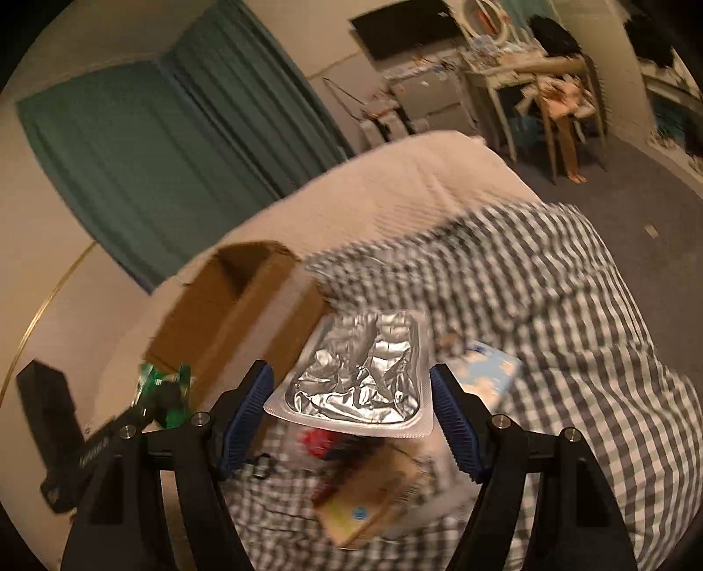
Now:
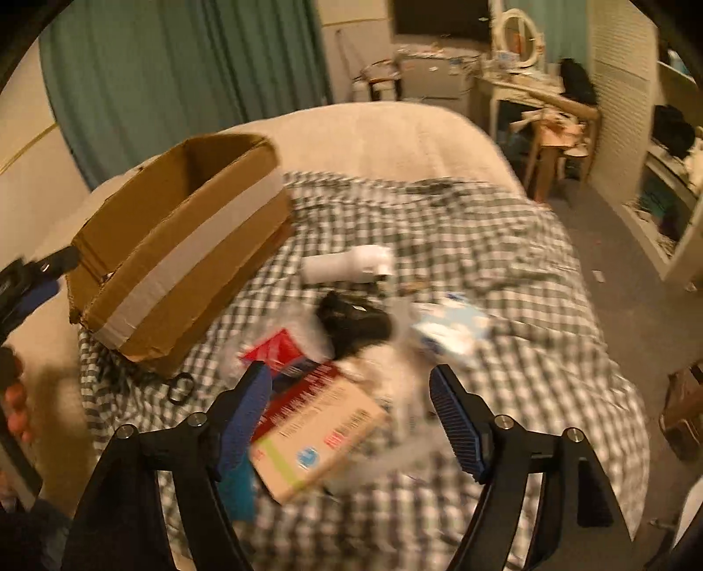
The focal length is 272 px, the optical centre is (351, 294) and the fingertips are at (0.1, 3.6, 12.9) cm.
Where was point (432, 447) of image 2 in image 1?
[471, 492]
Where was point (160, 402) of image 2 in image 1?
[247, 479]
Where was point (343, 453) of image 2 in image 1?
[387, 505]
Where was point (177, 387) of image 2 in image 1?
[260, 465]
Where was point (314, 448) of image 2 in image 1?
[365, 504]
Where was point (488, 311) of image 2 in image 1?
[519, 348]
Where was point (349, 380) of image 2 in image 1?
[392, 445]
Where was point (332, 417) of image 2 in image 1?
[378, 478]
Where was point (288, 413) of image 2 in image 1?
[344, 480]
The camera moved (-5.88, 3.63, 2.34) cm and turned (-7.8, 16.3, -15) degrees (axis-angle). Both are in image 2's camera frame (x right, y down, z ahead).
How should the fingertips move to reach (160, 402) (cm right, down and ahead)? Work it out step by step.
Same point in image 1: (247, 479)
Lens distortion: too large to triangulate
Depth: about 22.1 cm
Right of the camera: about -20.6 cm
Down from the camera: about 11.7 cm
From the fingertips = (right, down, depth) - fingertips = (-20.6, 11.7, 22.1) - (0.1, 3.6, 12.9) = (-20.7, 8.1, 9.2) cm
Between the fingers? no
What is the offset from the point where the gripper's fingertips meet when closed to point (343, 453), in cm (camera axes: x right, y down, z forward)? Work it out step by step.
Same point in image 1: (387, 505)
Lens distortion: noticeable, but triangulation still works here
With the camera's turn undone = (387, 505) rotated by (7.8, -16.3, 15) degrees = (262, 449)
Shift in x = 262 - 343 = -81 px
Pixels from centre = 262 - 351 = -89 px
Depth = (focal length * move right - pixels from centre * move ahead) / shift = (272 * (-5.88) - (-89) * 2.34) / (-81) = (-1599.36 - (-208.26)) / (-81) = -1391.1 / (-81) = 17.2 cm
Right of the camera: about -0.6 cm
Down from the camera: about 11.5 cm
From the fingertips = (right, down, depth) - fingertips = (-0.6, 11.5, 17.2) - (0.1, 3.6, 12.9) = (-0.7, 7.9, 4.3) cm
Between the fingers? no
